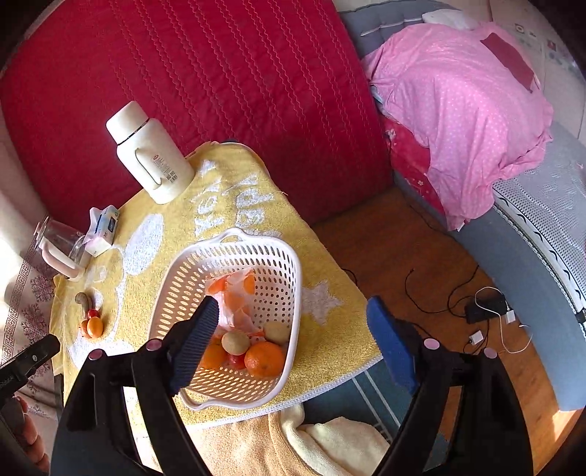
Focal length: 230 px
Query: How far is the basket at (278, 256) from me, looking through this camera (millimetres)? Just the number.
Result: 233
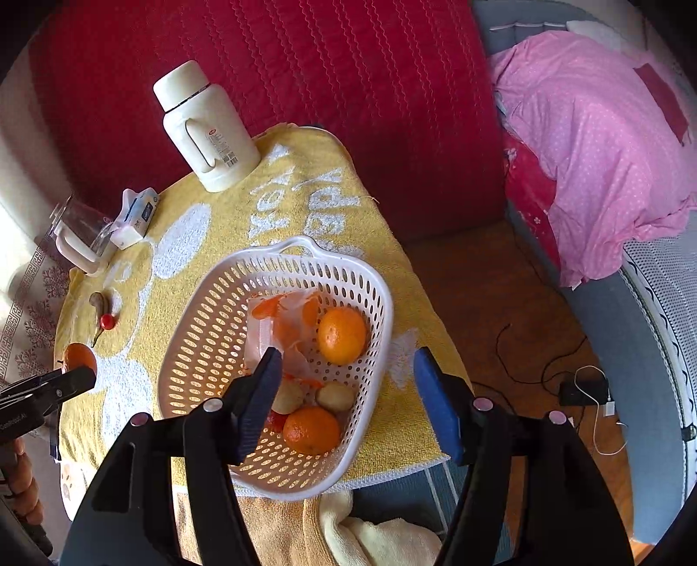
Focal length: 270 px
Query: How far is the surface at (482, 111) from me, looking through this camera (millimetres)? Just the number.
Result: 763
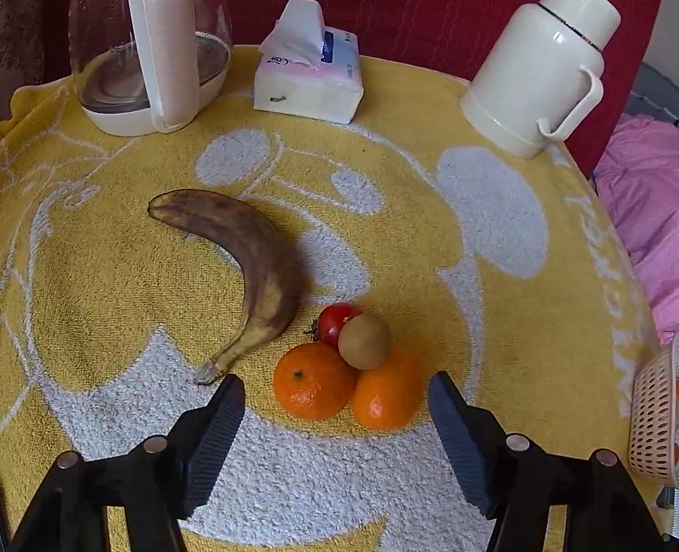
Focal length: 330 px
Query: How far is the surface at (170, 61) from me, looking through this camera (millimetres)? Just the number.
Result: 145
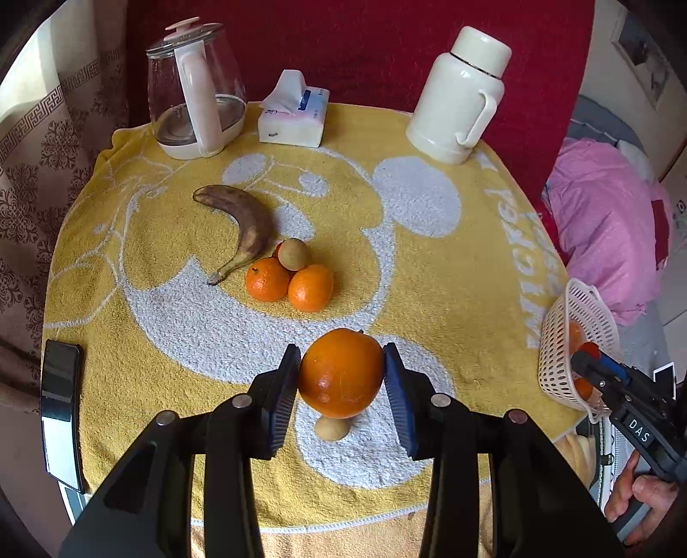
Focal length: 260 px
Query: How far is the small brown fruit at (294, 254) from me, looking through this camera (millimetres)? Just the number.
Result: 220
